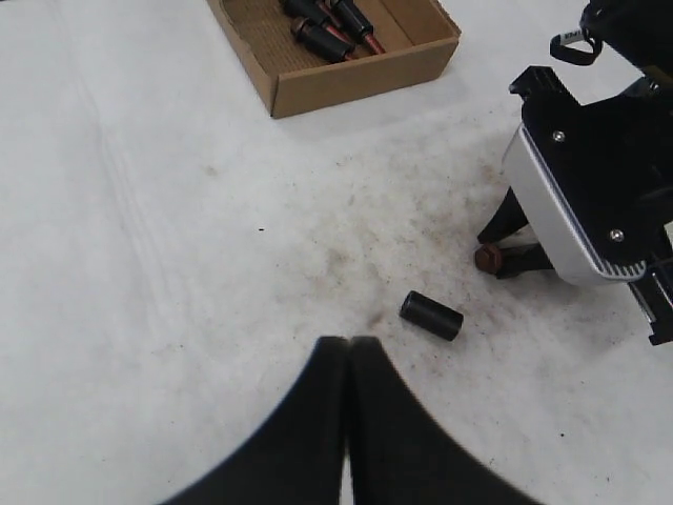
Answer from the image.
Query: Could you estimate how far the spot at <101, 72> is from the camera, in centimetres? Leave out the unit.
Result: 36.7
Query: Compare the spot at <549, 62> with the spot at <46, 342>: which one is closer to the camera?
Result: spot at <46, 342>
Query: Work out whether the spot at <32, 356> or the spot at <437, 435> is the more distant one.
Result: spot at <32, 356>
Query: Depth estimate for the spot at <445, 223>, please. In centimetres, please. Leave out the unit.
Result: 35.6
